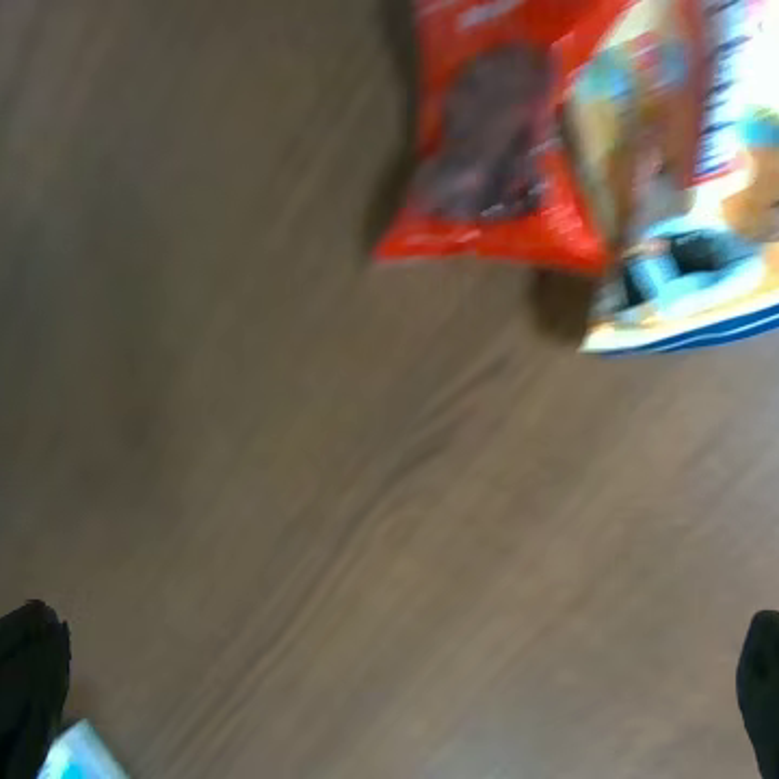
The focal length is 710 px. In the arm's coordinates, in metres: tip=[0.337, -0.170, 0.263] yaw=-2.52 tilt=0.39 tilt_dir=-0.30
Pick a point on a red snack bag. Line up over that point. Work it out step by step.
Red snack bag: at (496, 206)
Going straight down, the gripper lands at: (534, 393)
Offset right in the picture: about -0.013 m
Offset up in the picture: about 0.086 m
Picture right, in the arm's axes = (cos(yaw), sin(yaw)) = (cos(-2.52), sin(-2.52)) = (-0.813, -0.582)
Picture up, in the arm's axes = (-sin(yaw), cos(yaw)) = (0.582, -0.813)
Move = offset right * picture right + offset up * picture up = -0.013 * (-0.813, -0.582) + 0.086 * (0.582, -0.813) = (0.061, -0.062) m
Goal = tip + move = (0.337, -0.170) + (0.061, -0.062) = (0.398, -0.232) m
Distance to move = sqrt(0.061^2 + (-0.062)^2) = 0.087 m
Lined up before moving (within 0.02 m)? 0.087 >= 0.02, so no
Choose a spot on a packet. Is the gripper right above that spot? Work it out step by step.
Packet: at (764, 236)
Going straight down, the gripper lands at: (534, 393)
Offset right in the picture: about 0.091 m
Offset up in the picture: about 0.072 m
Picture right, in the arm's axes = (cos(yaw), sin(yaw)) = (cos(-2.52), sin(-2.52)) = (-0.813, -0.582)
Picture up, in the arm's axes = (-sin(yaw), cos(yaw)) = (0.582, -0.813)
Move = offset right * picture right + offset up * picture up = 0.091 * (-0.813, -0.582) + 0.072 * (0.582, -0.813) = (-0.032, -0.111) m
Goal = tip + move = (0.337, -0.170) + (-0.032, -0.111) = (0.305, -0.281) m
Distance to move = sqrt((-0.032)^2 + (-0.111)^2) = 0.116 m
Lined up (within 0.02 m)? 0.116 >= 0.02, so no
